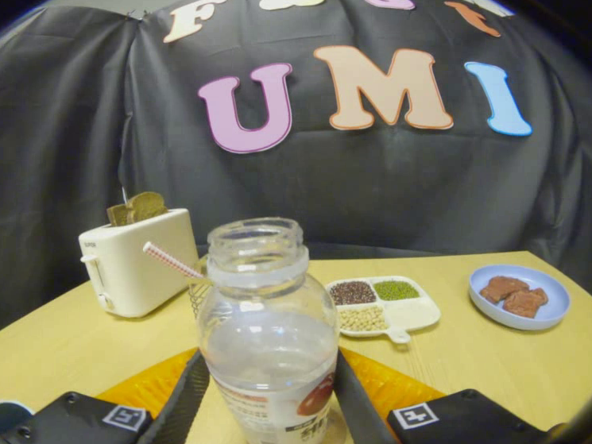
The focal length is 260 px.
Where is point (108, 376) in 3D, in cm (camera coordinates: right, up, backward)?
(-21.9, -20.0, -19.1)

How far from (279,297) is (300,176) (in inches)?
24.70

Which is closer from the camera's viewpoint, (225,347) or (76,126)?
(225,347)

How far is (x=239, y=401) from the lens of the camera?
0.085m

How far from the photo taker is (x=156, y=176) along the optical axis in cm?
83.8

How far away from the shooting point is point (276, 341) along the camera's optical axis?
8.6 centimetres

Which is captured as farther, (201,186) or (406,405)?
(201,186)

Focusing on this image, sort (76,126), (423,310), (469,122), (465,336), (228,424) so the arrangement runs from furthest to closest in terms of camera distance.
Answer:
(76,126) → (469,122) → (423,310) → (465,336) → (228,424)

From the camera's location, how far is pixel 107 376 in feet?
0.628

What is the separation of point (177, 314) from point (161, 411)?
337 mm

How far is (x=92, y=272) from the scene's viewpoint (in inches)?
12.30

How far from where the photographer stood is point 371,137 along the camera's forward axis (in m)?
0.622

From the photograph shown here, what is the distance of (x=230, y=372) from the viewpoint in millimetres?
84

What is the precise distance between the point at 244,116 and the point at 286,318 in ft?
2.462

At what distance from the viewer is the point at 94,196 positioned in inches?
28.20

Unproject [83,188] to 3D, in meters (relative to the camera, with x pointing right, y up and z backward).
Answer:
(-0.717, 0.162, -0.672)

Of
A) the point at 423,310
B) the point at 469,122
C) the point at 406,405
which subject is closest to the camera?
the point at 406,405

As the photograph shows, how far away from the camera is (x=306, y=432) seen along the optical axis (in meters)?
0.095

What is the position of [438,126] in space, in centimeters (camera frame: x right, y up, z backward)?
(37.1, 29.6, -56.6)

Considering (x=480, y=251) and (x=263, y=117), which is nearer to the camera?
(x=480, y=251)

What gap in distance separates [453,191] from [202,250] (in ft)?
2.555

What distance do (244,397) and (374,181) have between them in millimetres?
637

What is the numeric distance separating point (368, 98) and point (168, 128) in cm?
65.5
